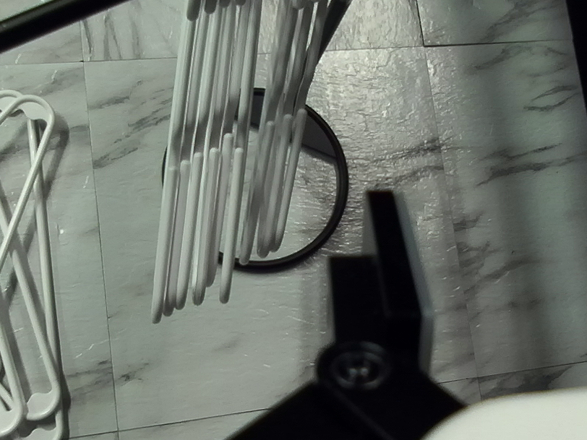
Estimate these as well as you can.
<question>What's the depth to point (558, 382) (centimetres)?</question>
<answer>68.4 centimetres.</answer>
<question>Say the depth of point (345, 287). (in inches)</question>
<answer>5.0 inches.</answer>
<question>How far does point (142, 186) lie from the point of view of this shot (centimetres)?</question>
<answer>64.1 centimetres.</answer>
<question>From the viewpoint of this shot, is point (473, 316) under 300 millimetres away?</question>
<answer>No.</answer>
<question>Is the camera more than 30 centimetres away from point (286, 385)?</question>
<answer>Yes.</answer>
